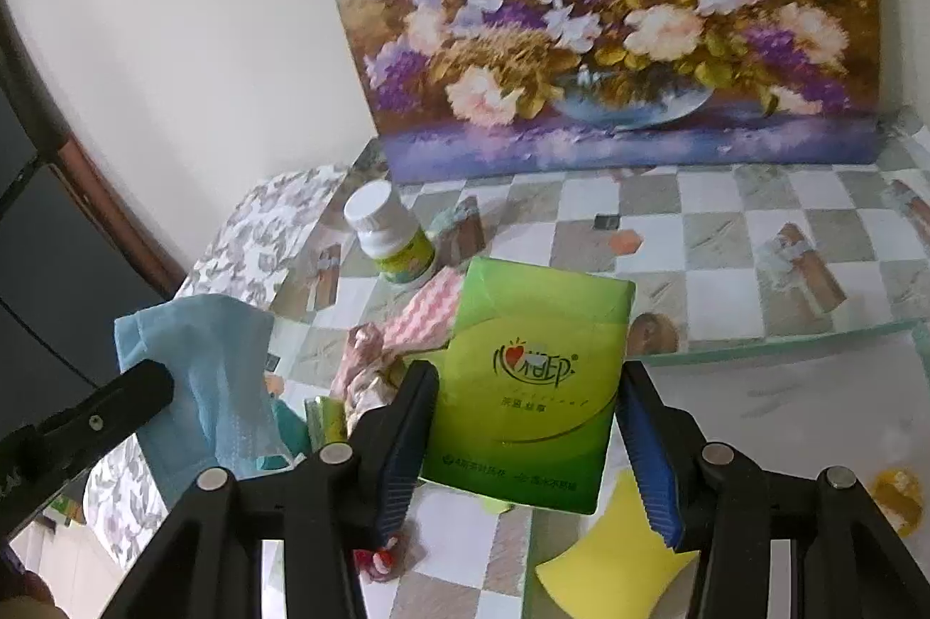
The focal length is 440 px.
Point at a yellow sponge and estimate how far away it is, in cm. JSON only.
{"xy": [610, 579], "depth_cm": 19.1}
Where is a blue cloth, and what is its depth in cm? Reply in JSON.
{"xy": [195, 422], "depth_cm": 12.1}
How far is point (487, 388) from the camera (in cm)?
10.2
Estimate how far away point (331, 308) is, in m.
0.438
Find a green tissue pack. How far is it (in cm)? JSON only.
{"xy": [534, 355], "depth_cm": 10.4}
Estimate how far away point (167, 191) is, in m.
0.882
